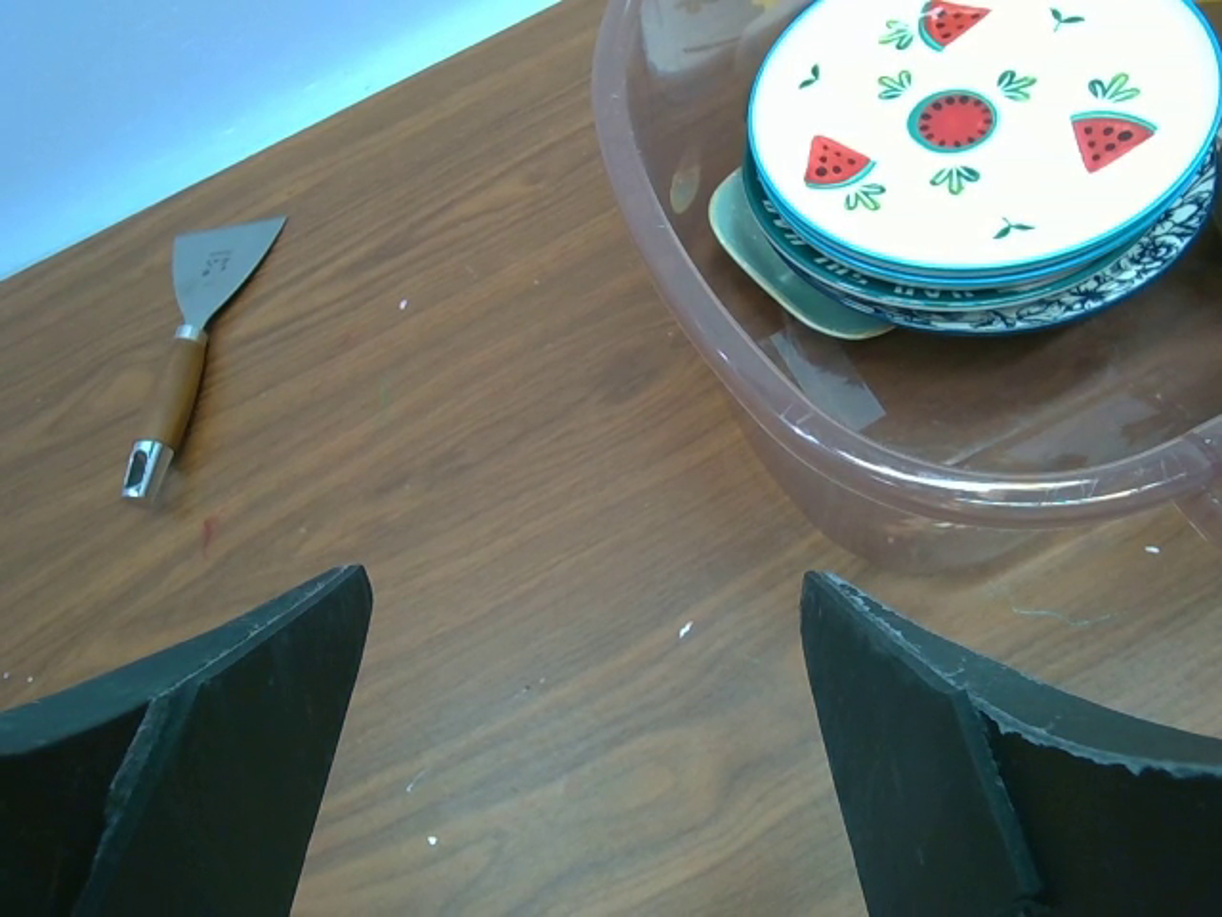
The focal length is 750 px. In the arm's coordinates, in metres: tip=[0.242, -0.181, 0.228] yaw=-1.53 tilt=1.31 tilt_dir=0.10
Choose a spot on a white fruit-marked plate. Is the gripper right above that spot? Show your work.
White fruit-marked plate: pixel (986, 138)
Where the gripper would land: (699, 723)
Error right in the picture ≈ 0.158 m
Error up in the picture ≈ 0.249 m
Picture right, in the arm's axes = (cos(yaw), sin(yaw)) = (cos(-1.53), sin(-1.53)) = (0.041, -0.999)
Picture up, in the arm's axes = (-sin(yaw), cos(yaw)) = (0.999, 0.041)
Move = error right × picture right + error up × picture up = 0.158 × (0.041, -0.999) + 0.249 × (0.999, 0.041) = (0.255, -0.148) m
Target = tip + move = (0.242, -0.181) + (0.255, -0.148) = (0.497, -0.329) m
Length of the move = √(0.255² + (-0.148)²) = 0.295 m
Lined up (within 0.02 m)? 0.295 ≥ 0.02, so no
